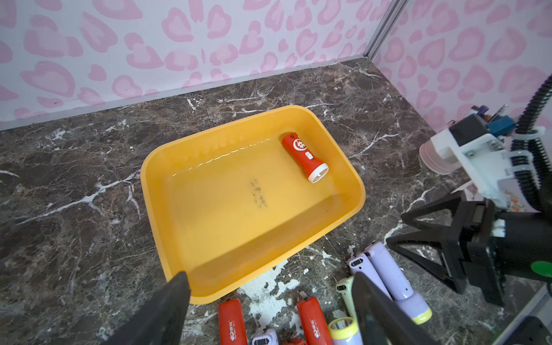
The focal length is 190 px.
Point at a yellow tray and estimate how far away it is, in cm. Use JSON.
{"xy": [238, 210], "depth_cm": 37.4}
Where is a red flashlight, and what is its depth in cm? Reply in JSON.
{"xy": [231, 314], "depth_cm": 27.5}
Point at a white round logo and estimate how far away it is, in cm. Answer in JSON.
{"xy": [300, 146], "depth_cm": 42.1}
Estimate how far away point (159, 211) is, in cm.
31.4
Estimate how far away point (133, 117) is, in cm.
43.8
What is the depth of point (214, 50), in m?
0.479
